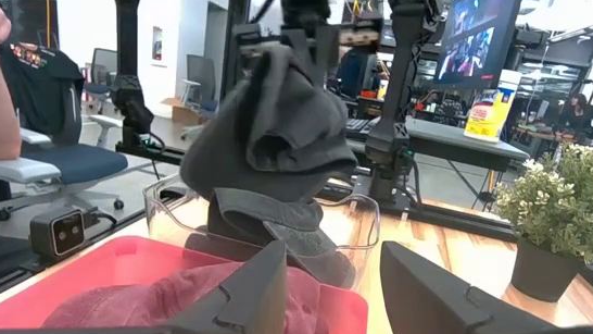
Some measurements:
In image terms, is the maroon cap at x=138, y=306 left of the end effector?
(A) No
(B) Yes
B
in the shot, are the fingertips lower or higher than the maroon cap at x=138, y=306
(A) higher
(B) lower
A
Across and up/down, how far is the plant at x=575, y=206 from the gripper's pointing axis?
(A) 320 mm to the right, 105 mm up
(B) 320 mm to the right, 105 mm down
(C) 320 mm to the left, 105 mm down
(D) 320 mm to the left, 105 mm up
B
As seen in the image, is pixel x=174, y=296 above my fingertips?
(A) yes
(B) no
B
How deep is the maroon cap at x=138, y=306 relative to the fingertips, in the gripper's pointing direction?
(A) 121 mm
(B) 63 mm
A
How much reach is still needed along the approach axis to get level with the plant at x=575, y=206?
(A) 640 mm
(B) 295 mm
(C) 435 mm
B
